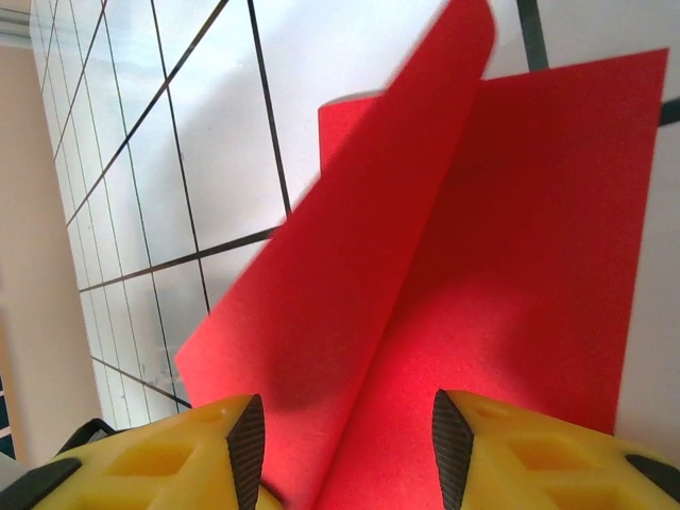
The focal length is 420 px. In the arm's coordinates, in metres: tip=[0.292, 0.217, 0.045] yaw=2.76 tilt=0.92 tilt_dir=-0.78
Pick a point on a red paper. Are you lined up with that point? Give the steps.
Red paper: pixel (513, 199)
Spot straight below the gripper: (444, 372)
Gap right in the picture ≈ 0.018 m
Gap up in the picture ≈ 0.046 m
Picture right, in the arm's axes = (cos(yaw), sin(yaw)) = (cos(2.76), sin(2.76)) = (-0.928, 0.372)
Picture up, in the arm's axes = (-sin(yaw), cos(yaw)) = (-0.372, -0.928)
Move = gap right × picture right + gap up × picture up = 0.018 × (-0.928, 0.372) + 0.046 × (-0.372, -0.928) = (-0.034, -0.036) m
New position = tip + move = (0.292, 0.217) + (-0.034, -0.036) = (0.258, 0.181) m
Distance to move = √((-0.034)² + (-0.036)²) = 0.050 m
Lined up (within 0.02 m)? 0.050 ≥ 0.02, so no
